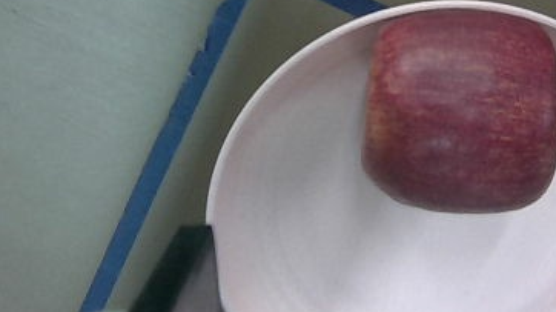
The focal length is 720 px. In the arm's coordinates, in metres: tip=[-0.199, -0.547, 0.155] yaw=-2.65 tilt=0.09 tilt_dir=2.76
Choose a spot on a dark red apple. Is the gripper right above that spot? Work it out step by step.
Dark red apple: at (463, 102)
Spot straight below the gripper: (405, 127)
Error right in the picture ≈ 0.018 m
Error up in the picture ≈ 0.008 m
Picture right, in the arm's axes = (cos(yaw), sin(yaw)) = (cos(-2.65), sin(-2.65)) = (-0.882, -0.472)
Picture up, in the arm's axes = (-sin(yaw), cos(yaw)) = (0.472, -0.882)
Move = error right * picture right + error up * picture up = 0.018 * (-0.882, -0.472) + 0.008 * (0.472, -0.882) = (-0.012, -0.016) m
Goal = tip + move = (-0.199, -0.547) + (-0.012, -0.016) = (-0.211, -0.563) m
Distance to move = sqrt((-0.012)^2 + (-0.016)^2) = 0.02000 m
Lined up (within 0.02 m)? 0.02000 >= 0.02, so no
